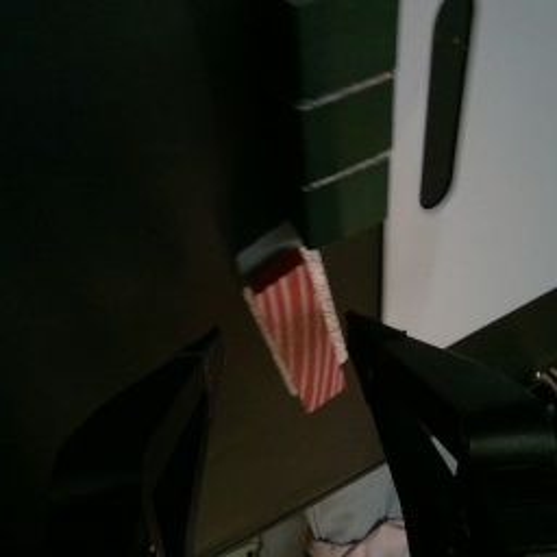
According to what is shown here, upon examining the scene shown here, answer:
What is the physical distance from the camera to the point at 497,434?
0.072m

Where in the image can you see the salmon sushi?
(296, 329)

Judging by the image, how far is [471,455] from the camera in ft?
0.233

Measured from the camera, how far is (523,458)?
0.072 meters

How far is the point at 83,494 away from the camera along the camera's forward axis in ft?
0.224

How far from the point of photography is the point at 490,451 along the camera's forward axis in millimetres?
71
